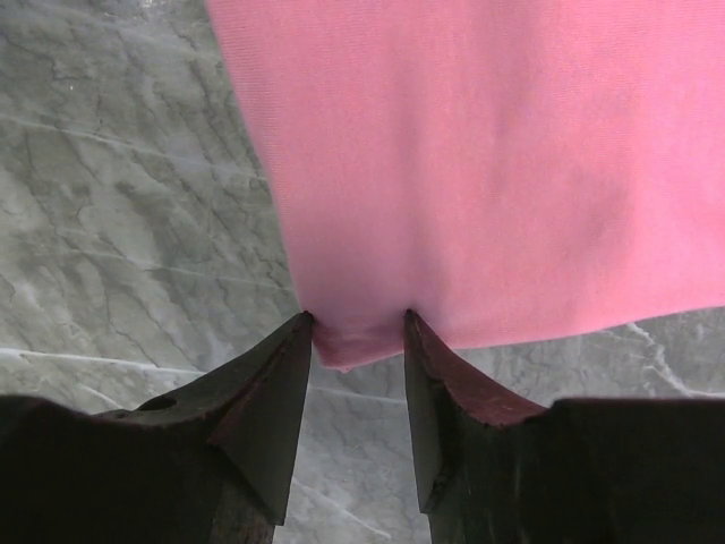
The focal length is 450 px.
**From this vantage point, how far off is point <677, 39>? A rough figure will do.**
Depth: 12cm.

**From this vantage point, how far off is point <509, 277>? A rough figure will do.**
Depth: 14cm.

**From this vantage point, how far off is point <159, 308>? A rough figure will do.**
Depth: 14cm.

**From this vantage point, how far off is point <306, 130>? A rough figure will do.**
Depth: 12cm.

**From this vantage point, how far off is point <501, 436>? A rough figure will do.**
Depth: 4cm.

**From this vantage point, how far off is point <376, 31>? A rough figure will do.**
Depth: 11cm.

